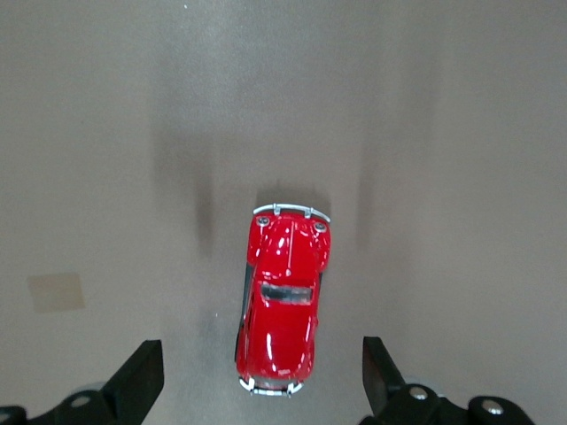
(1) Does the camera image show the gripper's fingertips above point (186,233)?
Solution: No.
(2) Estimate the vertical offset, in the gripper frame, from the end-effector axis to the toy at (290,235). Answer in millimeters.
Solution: You'd move 52 mm up.
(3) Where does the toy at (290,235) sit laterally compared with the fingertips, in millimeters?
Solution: Approximately 12 mm to the right.
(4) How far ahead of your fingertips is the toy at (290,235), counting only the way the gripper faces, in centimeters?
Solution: Roughly 1.3 cm ahead of the tips.
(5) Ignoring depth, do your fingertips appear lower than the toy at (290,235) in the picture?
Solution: Yes.
